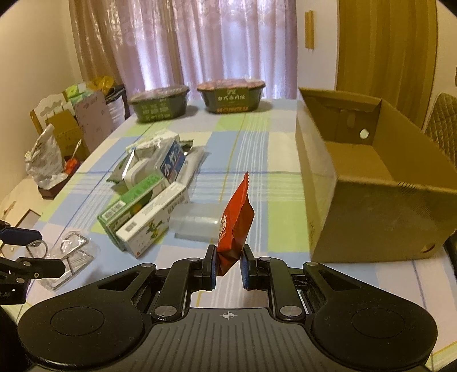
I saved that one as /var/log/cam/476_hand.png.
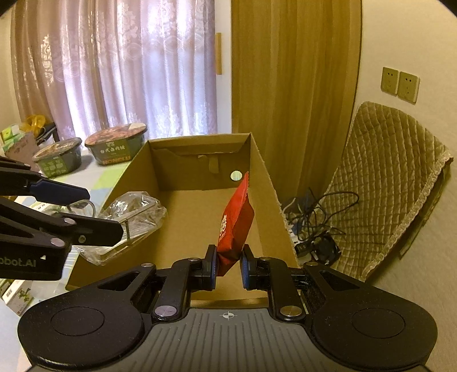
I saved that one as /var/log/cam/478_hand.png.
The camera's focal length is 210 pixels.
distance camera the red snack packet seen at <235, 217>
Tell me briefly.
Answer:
Somewhere near 116 millimetres.
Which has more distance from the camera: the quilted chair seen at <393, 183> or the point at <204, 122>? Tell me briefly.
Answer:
The point at <204, 122> lies farther out.
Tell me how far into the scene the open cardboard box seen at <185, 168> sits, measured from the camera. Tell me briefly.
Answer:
The camera is 448 millimetres from the open cardboard box seen at <185, 168>.
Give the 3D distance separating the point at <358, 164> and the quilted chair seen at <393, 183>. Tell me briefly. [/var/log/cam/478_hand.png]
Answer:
Straight line: 189 millimetres.
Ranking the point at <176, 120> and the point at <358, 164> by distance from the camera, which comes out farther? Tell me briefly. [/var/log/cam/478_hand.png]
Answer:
The point at <176, 120>, I'd say.
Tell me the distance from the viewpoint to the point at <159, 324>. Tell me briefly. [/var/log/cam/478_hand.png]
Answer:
I'd say 49 millimetres.
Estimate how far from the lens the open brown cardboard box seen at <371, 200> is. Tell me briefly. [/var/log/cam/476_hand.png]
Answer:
Roughly 167 millimetres.
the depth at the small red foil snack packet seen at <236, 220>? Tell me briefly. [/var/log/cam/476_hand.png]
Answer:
Looks like 109 millimetres.
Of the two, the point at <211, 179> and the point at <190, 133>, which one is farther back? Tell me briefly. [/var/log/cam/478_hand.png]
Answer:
The point at <190, 133>, I'd say.
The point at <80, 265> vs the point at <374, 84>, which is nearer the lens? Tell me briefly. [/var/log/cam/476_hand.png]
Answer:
The point at <80, 265> is nearer the lens.
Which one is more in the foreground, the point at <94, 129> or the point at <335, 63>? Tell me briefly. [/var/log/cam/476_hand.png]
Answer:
the point at <335, 63>
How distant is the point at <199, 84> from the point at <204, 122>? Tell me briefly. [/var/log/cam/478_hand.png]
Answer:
About 300 millimetres, straight-line.
